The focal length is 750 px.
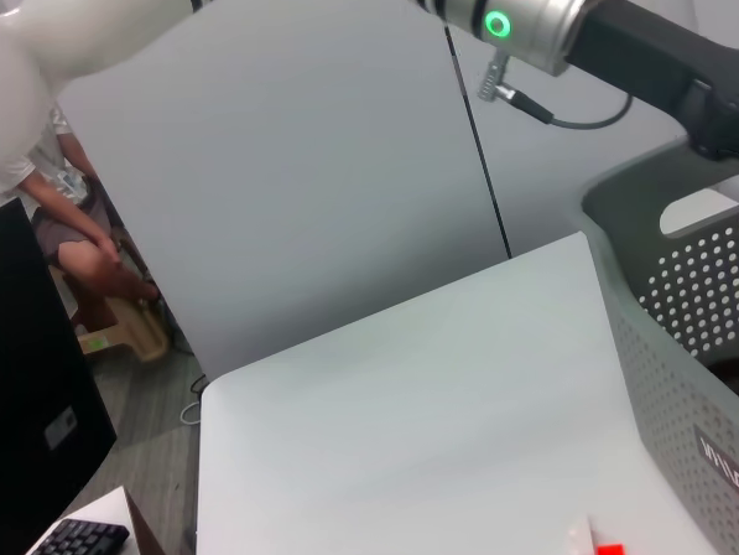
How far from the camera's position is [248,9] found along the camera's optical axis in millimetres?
710

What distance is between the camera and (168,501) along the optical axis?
1.799m

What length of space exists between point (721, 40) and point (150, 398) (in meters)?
1.901

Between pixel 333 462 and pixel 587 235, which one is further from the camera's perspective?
pixel 333 462

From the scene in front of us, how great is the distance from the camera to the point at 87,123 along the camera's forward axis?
2.439ft

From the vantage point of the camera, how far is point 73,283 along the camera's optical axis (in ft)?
8.138

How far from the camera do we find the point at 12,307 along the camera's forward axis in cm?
80.5

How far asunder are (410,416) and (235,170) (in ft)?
1.054

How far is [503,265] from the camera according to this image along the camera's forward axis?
80.5 centimetres

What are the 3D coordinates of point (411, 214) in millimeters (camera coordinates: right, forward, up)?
(47, 827, 69)

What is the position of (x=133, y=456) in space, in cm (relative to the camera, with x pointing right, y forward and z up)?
(-63.0, 201.1, -47.7)

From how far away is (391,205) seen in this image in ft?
2.688

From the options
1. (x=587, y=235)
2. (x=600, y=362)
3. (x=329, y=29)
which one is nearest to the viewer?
(x=587, y=235)

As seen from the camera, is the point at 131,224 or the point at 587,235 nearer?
the point at 587,235

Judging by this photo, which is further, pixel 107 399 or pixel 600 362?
pixel 107 399

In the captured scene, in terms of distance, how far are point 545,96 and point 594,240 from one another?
0.408 m

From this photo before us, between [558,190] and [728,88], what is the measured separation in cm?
47.0

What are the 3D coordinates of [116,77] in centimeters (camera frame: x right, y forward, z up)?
(-24.2, 72.5, 19.2)

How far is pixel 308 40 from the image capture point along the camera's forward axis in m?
0.730

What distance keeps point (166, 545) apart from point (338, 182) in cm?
118.2

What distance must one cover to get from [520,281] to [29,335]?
1.750 ft

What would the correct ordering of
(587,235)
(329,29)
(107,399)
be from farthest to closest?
1. (107,399)
2. (329,29)
3. (587,235)

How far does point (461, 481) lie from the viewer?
55.5 centimetres
